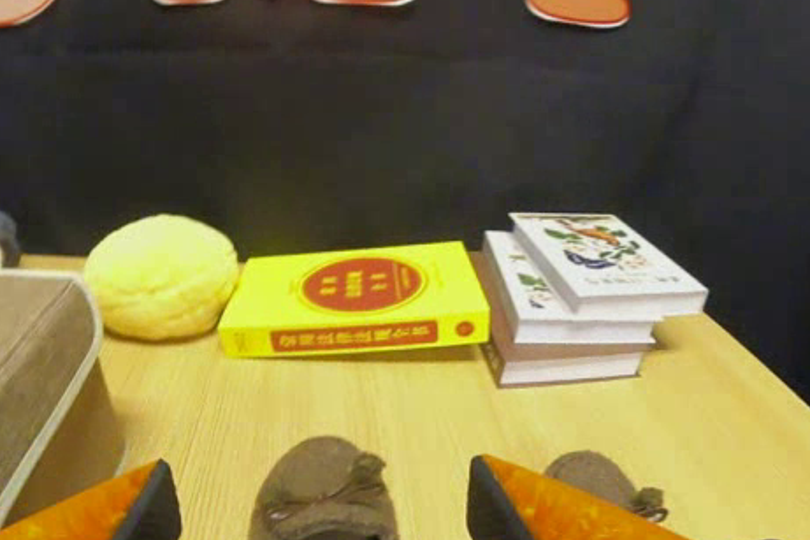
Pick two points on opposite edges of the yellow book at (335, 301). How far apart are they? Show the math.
Real span ≈ 25.9 cm
Edges: (225, 310), (481, 291)
Apparent span = √((481 − 225)² + (310 − 291)²) = 257 px
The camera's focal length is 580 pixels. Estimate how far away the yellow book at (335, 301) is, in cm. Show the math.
Depth = focal length × real span / apparent span = 580 × 25.9 / 257 = 58.5 cm
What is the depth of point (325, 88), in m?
0.755
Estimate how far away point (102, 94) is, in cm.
76.7
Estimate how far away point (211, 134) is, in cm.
78.2
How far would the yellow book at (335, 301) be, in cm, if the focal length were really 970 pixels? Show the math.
Depth = focal length × real span / apparent span = 970 × 25.9 / 257 = 97.8 cm
